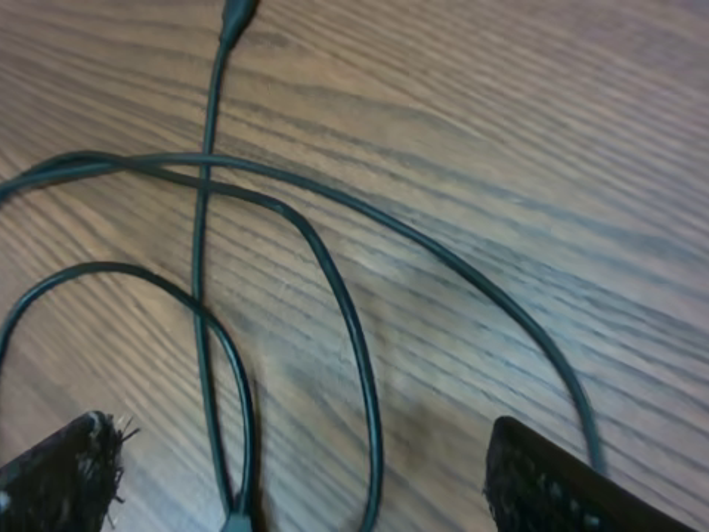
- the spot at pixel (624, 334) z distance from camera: 0.18 m
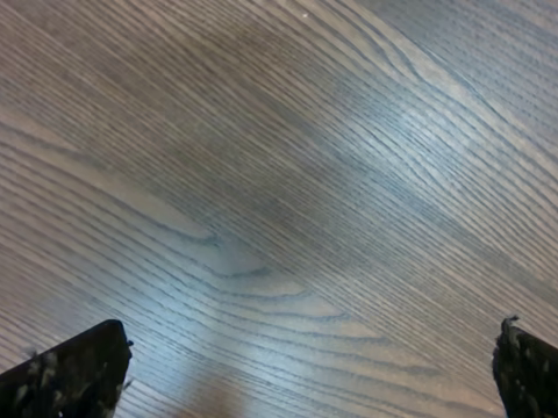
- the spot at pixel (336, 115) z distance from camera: 0.22 m
